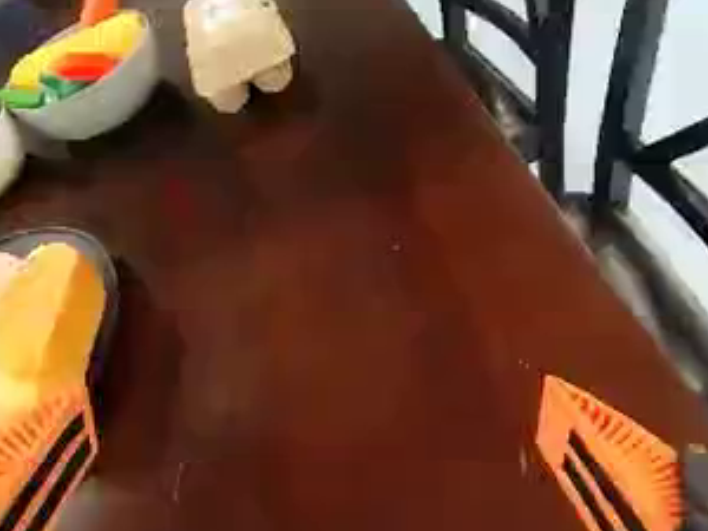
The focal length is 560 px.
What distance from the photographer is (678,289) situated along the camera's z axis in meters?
0.67

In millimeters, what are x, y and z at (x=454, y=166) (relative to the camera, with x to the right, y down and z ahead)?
(70, -70, 404)

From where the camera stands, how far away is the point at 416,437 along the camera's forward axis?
292 millimetres

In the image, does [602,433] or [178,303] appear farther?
[178,303]

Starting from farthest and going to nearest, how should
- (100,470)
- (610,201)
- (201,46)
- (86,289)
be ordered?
1. (610,201)
2. (201,46)
3. (86,289)
4. (100,470)

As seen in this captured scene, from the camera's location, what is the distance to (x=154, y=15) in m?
0.74

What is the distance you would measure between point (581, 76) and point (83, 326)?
145.8 cm

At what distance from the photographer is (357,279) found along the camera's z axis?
366mm

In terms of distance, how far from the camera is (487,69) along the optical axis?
3.279 ft

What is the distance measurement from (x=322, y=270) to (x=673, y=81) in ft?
4.46

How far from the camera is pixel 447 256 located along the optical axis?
35.7 cm

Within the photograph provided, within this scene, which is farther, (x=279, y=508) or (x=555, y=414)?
(x=279, y=508)

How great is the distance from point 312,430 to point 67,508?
0.15 m

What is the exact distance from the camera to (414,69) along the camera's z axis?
19.31 inches

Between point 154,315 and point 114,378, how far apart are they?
0.169 ft

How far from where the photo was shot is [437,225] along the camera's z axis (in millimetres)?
375

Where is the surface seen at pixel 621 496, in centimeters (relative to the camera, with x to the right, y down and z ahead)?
(6.2, 5.4, 13.7)
